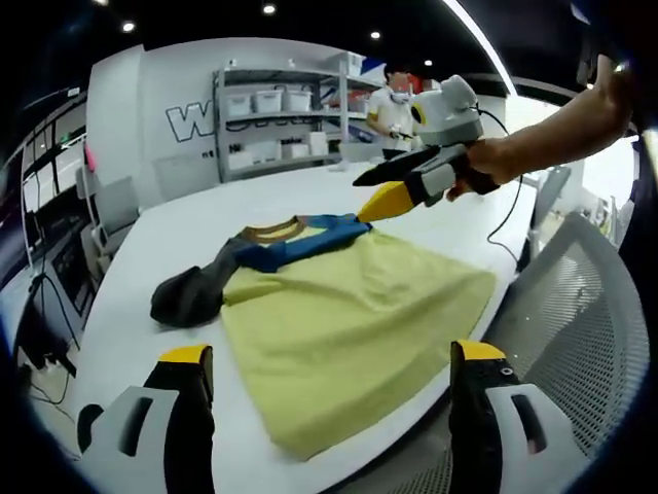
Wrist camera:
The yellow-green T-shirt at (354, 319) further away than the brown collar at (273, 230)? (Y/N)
N.
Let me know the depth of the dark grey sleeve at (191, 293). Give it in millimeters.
Around 237 millimeters.
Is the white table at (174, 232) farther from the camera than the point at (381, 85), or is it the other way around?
The more distant is the point at (381, 85).
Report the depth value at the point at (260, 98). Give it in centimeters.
The depth is 176.2 centimeters.
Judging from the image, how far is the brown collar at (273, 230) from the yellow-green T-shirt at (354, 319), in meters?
My estimate is 0.290 meters.
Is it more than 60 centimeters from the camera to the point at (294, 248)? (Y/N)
N.
